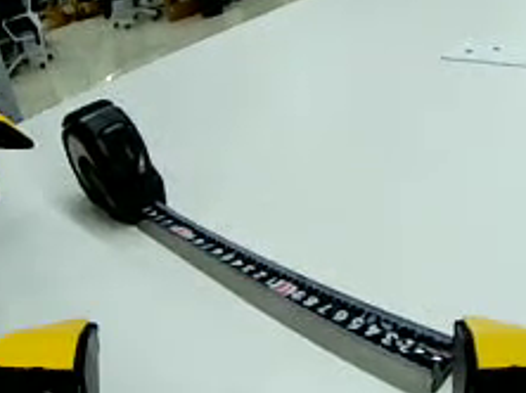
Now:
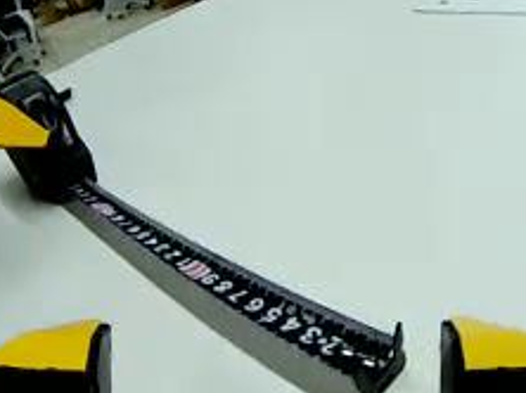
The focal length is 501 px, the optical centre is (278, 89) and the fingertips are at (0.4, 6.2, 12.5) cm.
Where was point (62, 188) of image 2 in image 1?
[136, 210]
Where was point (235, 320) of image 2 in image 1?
[325, 329]
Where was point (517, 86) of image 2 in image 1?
out of view
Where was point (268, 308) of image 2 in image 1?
[352, 319]
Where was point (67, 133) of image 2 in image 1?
[142, 161]
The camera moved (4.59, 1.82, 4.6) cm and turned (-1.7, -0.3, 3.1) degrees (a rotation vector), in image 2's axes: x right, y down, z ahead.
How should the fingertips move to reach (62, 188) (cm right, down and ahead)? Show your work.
In image 1: (136, 210)
Lens distortion: too large to triangulate
Depth ≈ 31.1 cm
Right of the camera ≈ -14.5 cm
Down from the camera ≈ 6.6 cm
Offset = (right, down, depth) − fingertips = (-14.5, 6.6, 31.1) − (0.4, 6.2, 12.5) = (-14.9, 0.4, 18.6) cm
Is that point where the fingertips would close? no
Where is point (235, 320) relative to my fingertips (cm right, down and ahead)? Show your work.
In image 1: (325, 329)
Lens distortion: too large to triangulate
Depth ≈ 18.0 cm
Right of the camera ≈ -1.7 cm
Down from the camera ≈ 9.0 cm
Offset = (right, down, depth) − fingertips = (-1.7, 9.0, 18.0) − (0.4, 6.2, 12.5) = (-2.1, 2.8, 5.5) cm
Is that point where the fingertips would close? no
